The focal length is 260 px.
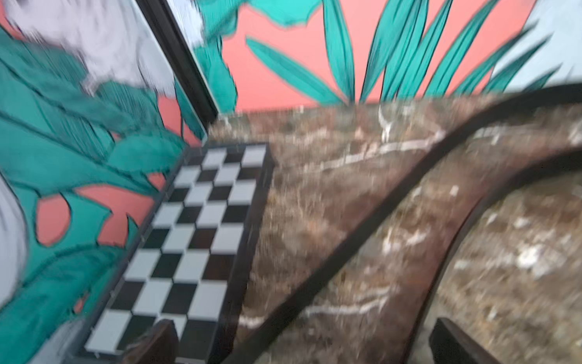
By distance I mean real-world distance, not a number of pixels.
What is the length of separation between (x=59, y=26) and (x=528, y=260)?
0.496m

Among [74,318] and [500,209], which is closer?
[500,209]

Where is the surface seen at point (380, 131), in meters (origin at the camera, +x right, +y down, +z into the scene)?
(0.124, -0.065, 0.359)

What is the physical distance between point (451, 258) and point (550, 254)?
0.283 ft

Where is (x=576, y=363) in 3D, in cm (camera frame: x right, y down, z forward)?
(19.3, 11.5, 16.8)

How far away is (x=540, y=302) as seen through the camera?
193mm

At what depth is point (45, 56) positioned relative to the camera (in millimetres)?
273

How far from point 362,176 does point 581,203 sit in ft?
0.663

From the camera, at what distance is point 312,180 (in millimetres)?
329

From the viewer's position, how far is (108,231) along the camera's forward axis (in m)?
0.331

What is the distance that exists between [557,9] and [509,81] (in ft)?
0.289

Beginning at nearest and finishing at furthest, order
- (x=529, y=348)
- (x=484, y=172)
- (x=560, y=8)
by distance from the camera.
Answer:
(x=529, y=348) → (x=484, y=172) → (x=560, y=8)

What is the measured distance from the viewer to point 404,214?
0.269m

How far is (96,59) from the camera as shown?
322 mm

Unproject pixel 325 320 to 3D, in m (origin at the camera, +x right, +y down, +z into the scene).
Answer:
(0.030, 0.111, 0.223)

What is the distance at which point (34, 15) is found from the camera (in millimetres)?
265

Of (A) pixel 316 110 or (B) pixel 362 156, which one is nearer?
(B) pixel 362 156

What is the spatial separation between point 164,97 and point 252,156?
8.13 inches

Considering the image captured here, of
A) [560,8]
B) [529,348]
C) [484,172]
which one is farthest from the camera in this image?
[560,8]

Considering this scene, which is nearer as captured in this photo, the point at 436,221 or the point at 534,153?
the point at 436,221

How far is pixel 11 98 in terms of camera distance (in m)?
0.246

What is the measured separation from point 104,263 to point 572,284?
1.517 feet

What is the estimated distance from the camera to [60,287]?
0.918 ft
